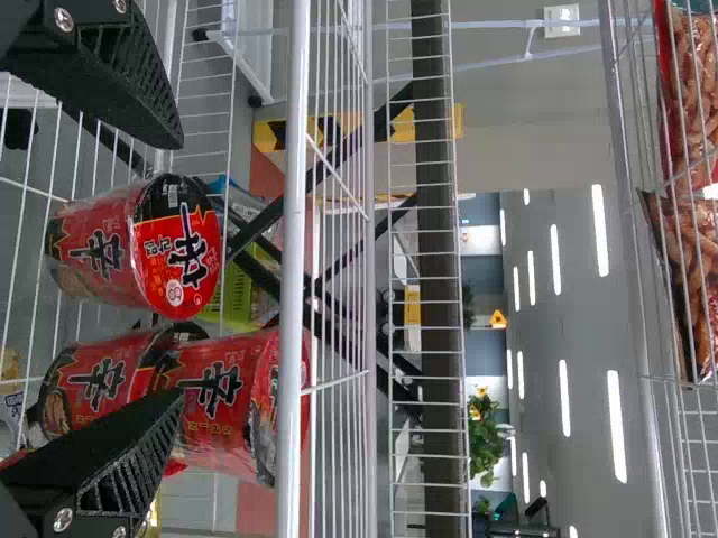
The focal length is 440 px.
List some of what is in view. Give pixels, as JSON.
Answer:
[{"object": "higher wire shelf", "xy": [636, 224]}]

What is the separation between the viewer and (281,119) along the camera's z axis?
1744 mm
